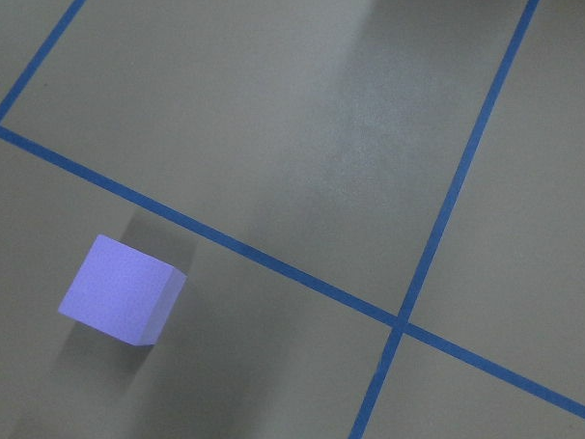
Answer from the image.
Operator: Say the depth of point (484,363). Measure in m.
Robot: 0.381 m
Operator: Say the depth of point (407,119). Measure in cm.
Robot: 42.8 cm
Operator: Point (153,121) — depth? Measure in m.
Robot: 0.409 m
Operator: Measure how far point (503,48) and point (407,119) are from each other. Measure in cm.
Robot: 13.2 cm
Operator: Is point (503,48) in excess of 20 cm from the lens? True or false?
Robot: True
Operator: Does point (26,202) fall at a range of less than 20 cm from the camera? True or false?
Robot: False
